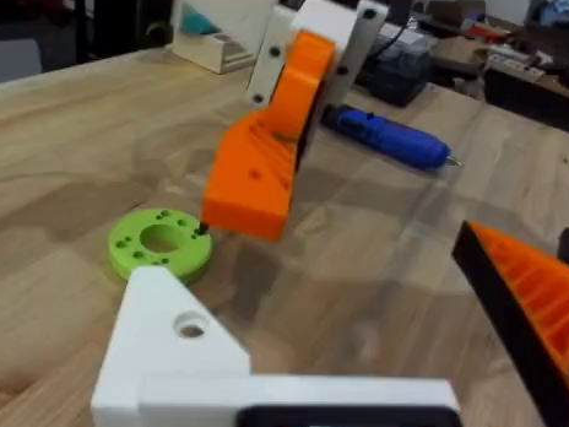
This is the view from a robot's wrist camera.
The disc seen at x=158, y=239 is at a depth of 15.5 in.
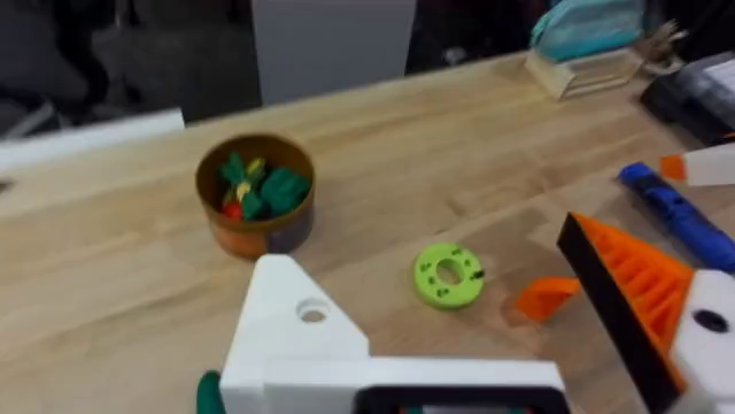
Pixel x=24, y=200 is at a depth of 21.9 in.
